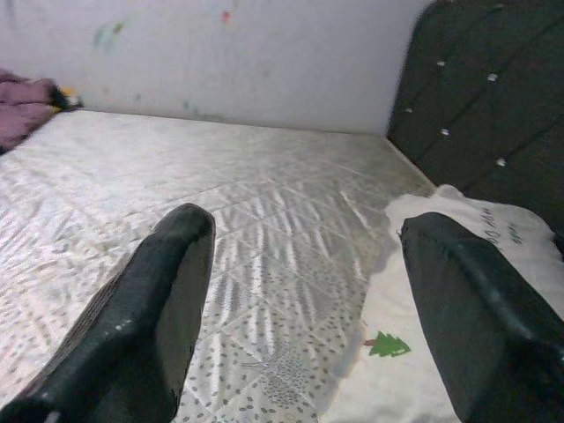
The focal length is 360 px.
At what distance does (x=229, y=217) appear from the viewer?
83.0cm

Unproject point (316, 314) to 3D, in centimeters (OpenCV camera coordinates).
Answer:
(6.0, 17.6, 60.2)

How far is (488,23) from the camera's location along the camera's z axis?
91.8 centimetres

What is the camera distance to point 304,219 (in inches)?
33.78

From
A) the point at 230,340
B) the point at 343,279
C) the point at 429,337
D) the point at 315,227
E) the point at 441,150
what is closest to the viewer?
the point at 429,337

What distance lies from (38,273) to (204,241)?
2.155 feet

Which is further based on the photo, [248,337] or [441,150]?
[441,150]

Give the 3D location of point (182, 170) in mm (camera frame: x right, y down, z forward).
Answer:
(-277, -109, 1011)

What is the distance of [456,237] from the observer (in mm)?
81

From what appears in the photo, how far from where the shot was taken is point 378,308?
19.18 inches

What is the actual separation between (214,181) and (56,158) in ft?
1.465

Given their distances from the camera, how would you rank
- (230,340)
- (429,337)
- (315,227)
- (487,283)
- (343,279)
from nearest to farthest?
(487,283) → (429,337) → (230,340) → (343,279) → (315,227)

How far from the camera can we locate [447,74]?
108.1cm

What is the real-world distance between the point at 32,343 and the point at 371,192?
836mm

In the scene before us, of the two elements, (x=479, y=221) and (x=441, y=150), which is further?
(x=441, y=150)

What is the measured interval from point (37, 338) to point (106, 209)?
354 millimetres

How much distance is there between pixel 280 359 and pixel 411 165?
0.924 meters

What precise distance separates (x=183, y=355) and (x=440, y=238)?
0.064 metres

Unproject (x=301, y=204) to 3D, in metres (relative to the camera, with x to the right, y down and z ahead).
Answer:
(0.053, -0.013, 0.925)

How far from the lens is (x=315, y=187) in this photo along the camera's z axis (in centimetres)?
101.5

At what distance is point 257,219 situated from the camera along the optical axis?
83.4 centimetres

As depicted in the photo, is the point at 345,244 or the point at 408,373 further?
the point at 345,244

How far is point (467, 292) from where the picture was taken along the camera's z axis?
70mm
